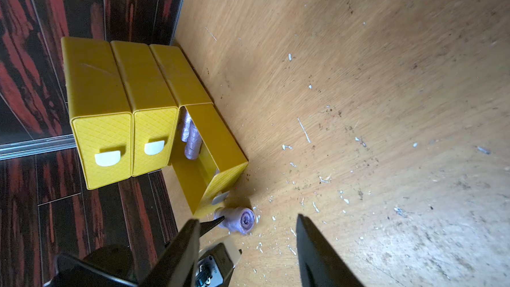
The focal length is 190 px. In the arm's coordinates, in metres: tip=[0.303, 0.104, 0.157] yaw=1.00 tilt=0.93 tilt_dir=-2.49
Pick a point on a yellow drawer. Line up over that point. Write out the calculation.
Yellow drawer: pixel (154, 108)
Spot straight below the gripper: (366, 156)
Gap right in the image ≈ -0.277 m
Gap up in the image ≈ 0.024 m
Image right, in the arm's axes = (cos(yaw), sin(yaw)) = (cos(1.00), sin(1.00)) = (0.540, 0.841)
Image up, in the arm's axes = (-sin(yaw), cos(yaw)) = (-0.841, 0.540)
Move = gap right × image right + gap up × image up = -0.277 × (0.540, 0.841) + 0.024 × (-0.841, 0.540) = (-0.170, -0.220) m
Target = tip + move = (0.303, 0.104) + (-0.170, -0.220) = (0.133, -0.116) m
Length of the move = √((-0.170)² + (-0.220)²) = 0.278 m
Lined up before the move (within 0.02 m)? 0.278 ≥ 0.02, so no
